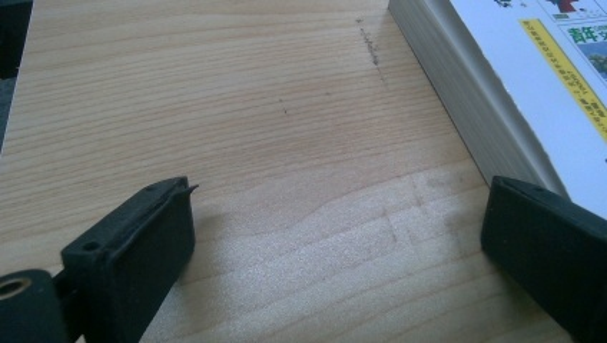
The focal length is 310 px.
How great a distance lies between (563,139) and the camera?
0.284 feet

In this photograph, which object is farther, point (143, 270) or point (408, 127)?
point (408, 127)

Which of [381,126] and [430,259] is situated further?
[381,126]

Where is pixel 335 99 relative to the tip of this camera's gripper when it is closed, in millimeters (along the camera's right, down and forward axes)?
(3, -36, 11)

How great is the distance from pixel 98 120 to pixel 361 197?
0.11 meters

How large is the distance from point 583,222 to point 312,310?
6.7 cm

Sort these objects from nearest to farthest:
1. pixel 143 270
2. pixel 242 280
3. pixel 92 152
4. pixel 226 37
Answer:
pixel 143 270
pixel 242 280
pixel 92 152
pixel 226 37

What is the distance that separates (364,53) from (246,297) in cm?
10.8

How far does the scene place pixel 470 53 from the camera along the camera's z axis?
10.3 centimetres

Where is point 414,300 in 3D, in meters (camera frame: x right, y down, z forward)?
(0.032, 0.038, 0.090)

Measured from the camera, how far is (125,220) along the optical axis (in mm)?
63

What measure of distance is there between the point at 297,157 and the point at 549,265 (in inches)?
3.00

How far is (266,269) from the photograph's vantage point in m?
0.10

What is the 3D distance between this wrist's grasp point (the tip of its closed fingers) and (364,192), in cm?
1.3

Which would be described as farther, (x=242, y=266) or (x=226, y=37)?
(x=226, y=37)

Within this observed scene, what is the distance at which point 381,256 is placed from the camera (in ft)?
0.32

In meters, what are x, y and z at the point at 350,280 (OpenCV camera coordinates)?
(0.014, 0.033, 0.093)

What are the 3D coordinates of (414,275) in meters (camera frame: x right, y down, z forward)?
(0.033, 0.031, 0.094)

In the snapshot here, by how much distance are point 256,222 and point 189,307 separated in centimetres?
3.2

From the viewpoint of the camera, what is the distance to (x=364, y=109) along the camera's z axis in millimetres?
122

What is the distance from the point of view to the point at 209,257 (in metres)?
0.10

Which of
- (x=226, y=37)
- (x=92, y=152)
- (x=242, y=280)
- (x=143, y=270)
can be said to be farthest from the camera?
(x=226, y=37)

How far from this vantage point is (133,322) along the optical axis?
6.1 cm

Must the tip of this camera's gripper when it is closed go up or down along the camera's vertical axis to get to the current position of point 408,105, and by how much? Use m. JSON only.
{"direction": "up", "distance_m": 0.034}

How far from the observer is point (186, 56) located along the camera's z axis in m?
0.14

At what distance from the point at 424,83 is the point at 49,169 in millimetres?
147

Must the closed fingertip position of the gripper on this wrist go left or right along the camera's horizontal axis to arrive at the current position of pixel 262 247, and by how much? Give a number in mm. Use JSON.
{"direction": "left", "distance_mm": 23}
